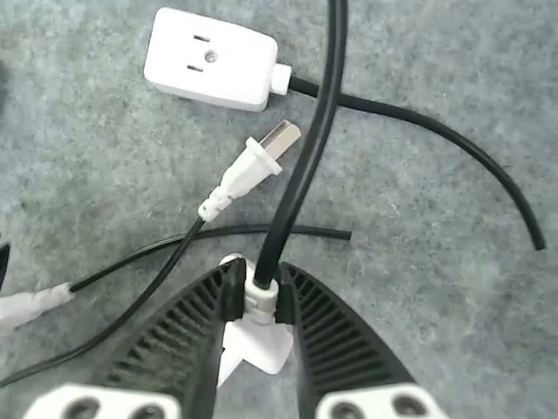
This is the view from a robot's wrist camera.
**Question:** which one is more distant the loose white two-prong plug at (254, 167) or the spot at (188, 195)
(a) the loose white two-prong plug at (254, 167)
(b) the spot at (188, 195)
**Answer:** (b)

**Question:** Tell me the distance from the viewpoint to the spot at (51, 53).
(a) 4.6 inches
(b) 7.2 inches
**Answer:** (b)

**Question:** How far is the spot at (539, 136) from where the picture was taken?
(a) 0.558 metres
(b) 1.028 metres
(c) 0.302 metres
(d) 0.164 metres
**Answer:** (d)

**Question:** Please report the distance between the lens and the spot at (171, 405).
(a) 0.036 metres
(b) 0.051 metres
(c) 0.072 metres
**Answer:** (c)

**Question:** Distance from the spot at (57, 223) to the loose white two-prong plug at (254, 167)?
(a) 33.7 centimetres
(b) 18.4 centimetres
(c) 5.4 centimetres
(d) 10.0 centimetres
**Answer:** (d)

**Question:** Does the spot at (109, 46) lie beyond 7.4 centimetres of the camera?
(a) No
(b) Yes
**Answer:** (b)

